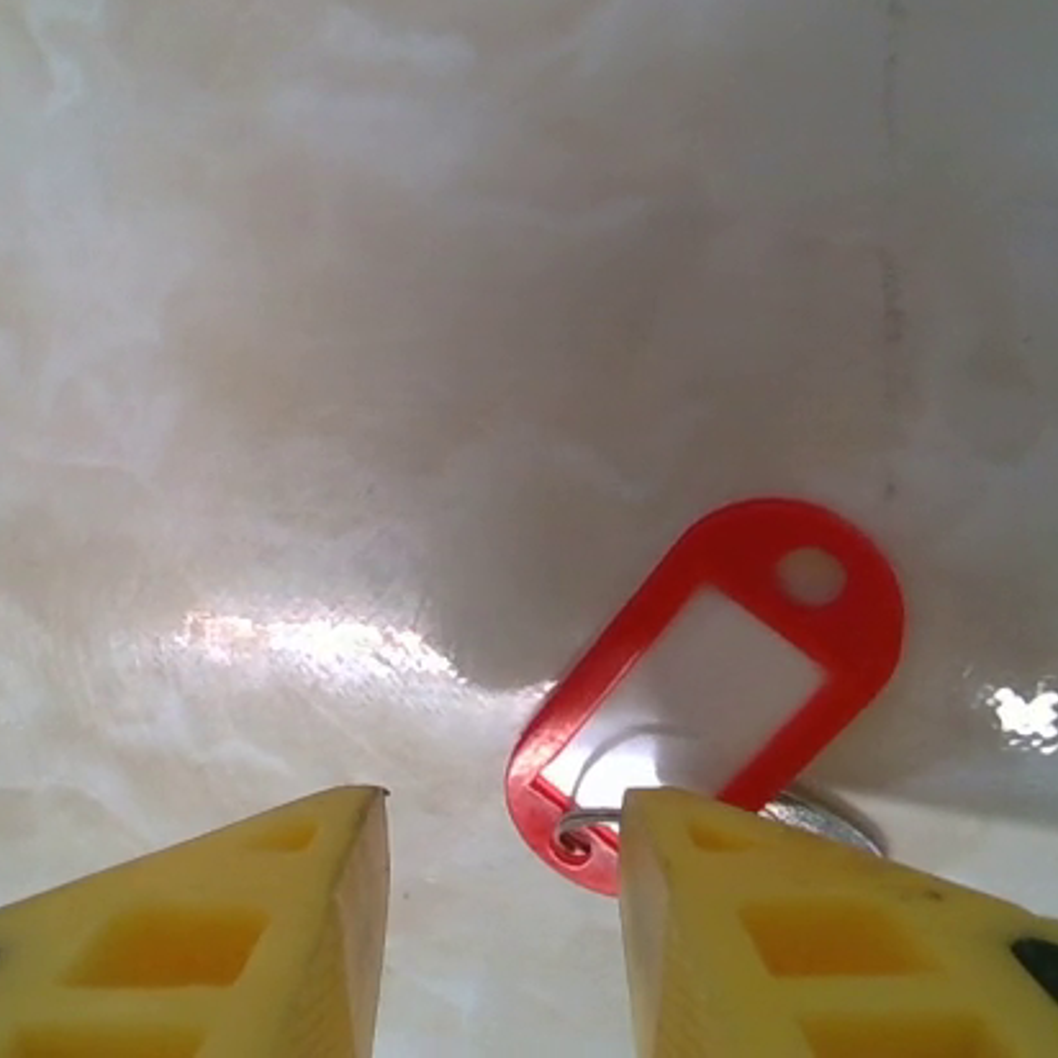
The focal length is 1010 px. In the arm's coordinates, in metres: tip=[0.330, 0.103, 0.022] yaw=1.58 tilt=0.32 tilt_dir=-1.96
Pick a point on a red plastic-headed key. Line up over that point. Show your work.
Red plastic-headed key: pixel (717, 686)
Going straight down, the gripper lands at: (542, 749)
Gap right in the image ≈ 0.017 m
Gap up in the image ≈ 0.010 m
Image right, in the arm's axes = (cos(yaw), sin(yaw)) = (cos(1.58), sin(1.58)) = (-0.009, 1.000)
Image up, in the arm's axes = (-sin(yaw), cos(yaw)) = (-1.000, -0.009)
Move = gap right × image right + gap up × image up = 0.017 × (-0.009, 1.000) + 0.010 × (-1.000, -0.009) = (-0.010, 0.017) m
New position = tip + move = (0.330, 0.103) + (-0.010, 0.017) = (0.320, 0.120) m
Length of the move = √((-0.010)² + 0.017²) = 0.01972 m
Already lined up (within 0.02 m)? 0.01972 < 0.02, so yes
